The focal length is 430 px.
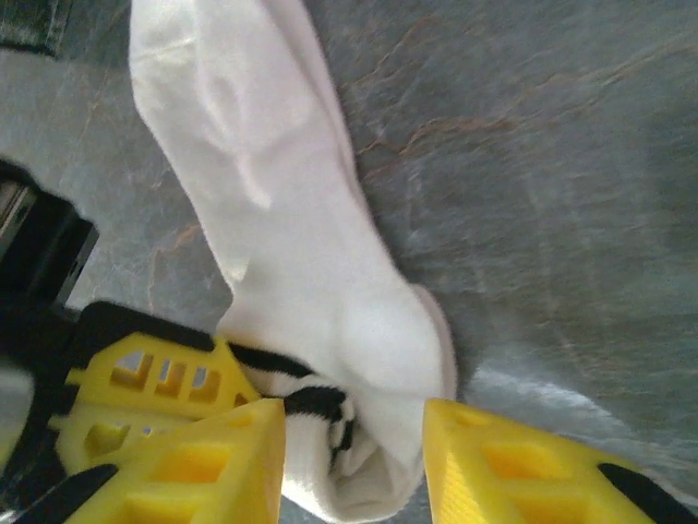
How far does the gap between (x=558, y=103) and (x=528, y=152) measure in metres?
0.012

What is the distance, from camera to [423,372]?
0.377 ft

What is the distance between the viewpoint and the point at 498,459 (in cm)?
7.1

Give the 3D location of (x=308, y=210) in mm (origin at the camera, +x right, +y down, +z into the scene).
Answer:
(-15, -16, 138)

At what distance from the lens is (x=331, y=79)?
0.130 m

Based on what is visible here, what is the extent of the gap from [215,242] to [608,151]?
0.137 meters

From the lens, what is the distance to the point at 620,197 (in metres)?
0.089

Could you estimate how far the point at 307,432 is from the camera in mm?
116

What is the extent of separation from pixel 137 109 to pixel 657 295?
21.9cm

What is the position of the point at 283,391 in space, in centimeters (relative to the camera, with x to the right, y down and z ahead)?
(-2.4, 4.5, 14.6)

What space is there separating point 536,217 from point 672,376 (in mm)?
44

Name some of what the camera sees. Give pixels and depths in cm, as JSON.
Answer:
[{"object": "grey table", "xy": [524, 164], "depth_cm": 10.0}]

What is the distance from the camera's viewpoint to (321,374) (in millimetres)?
138

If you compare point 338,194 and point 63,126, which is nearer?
point 338,194

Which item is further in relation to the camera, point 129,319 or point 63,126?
point 63,126

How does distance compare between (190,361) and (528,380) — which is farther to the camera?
(190,361)

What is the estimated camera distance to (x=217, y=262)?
17.4cm

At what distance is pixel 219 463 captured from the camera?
0.070 m
